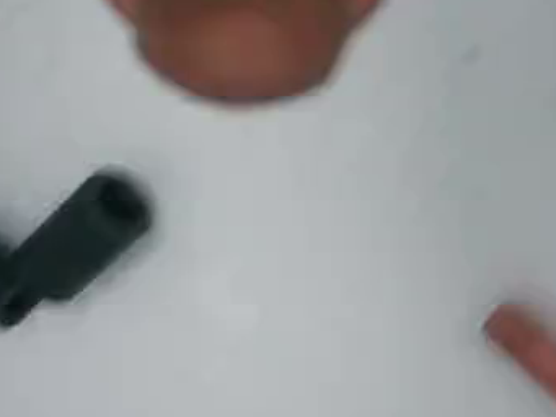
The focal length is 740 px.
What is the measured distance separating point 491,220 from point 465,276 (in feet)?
0.082

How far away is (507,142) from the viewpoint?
0.301 m

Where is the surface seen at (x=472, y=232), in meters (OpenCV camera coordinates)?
(0.079, 0.009, 0.307)

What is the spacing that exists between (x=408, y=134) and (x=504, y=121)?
0.038 m

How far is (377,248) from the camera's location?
308 millimetres

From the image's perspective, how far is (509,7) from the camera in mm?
293

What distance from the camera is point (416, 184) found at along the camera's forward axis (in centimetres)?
30.6

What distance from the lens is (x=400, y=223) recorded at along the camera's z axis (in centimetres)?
30.8

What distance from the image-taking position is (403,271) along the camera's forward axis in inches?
12.17

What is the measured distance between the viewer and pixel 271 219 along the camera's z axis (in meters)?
0.307

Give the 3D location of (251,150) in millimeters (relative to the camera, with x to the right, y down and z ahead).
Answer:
(-11, -24, 305)

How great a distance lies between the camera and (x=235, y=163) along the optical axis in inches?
12.01

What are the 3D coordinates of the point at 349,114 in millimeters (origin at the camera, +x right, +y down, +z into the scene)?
(30, -38, 303)

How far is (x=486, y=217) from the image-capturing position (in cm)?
30.6
